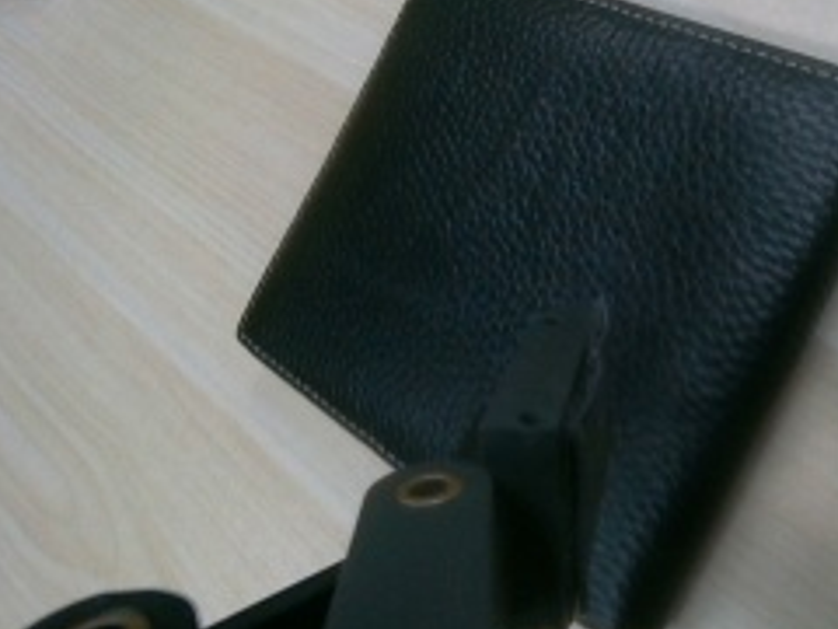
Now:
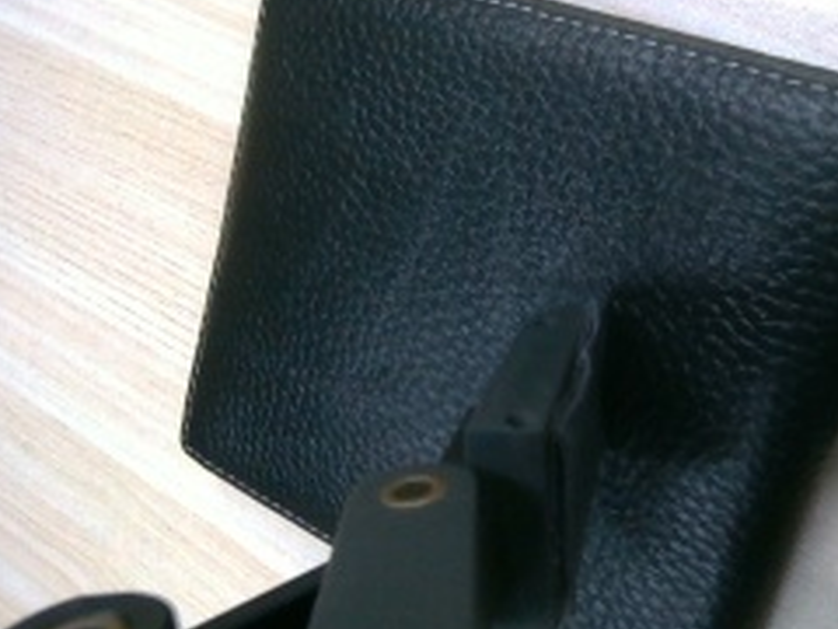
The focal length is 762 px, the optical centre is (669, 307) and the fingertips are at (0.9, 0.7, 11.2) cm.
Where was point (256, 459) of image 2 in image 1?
[303, 359]
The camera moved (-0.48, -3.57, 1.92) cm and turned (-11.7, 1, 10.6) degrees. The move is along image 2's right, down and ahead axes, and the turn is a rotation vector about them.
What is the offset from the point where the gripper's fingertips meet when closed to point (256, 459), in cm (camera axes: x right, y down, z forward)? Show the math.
Same point in image 1: (303, 359)
Lens distortion: small
Corrected for the turn = (303, 359) rotated by (11.7, -1, -10.6) degrees = (289, 272)
Disparity in y = 272 - 459 = -187 px
Pixels from centre = 272 - 307 = -35 px
Depth = (focal length * move down - pixels from centre * move ahead) / disparity = (762 * (-3.57) - (-35) * 1.92) / (-187) = (-2720.34 - (-67.2)) / (-187) = -2653.14 / (-187) = 14.2 cm
Right of the camera = (x - centre x) * depth / focal length = (256 - 669) * 14.2 / 762 = -7.7 cm
Down from the camera = (y - centre y) * depth / focal length = (459 - 307) * 14.2 / 762 = 2.8 cm
Offset = (right, down, depth) - fingertips = (-7.7, 2.8, 14.2) - (0.9, 0.7, 11.2) = (-8.6, 2.1, 3.0) cm
Between the fingers? no
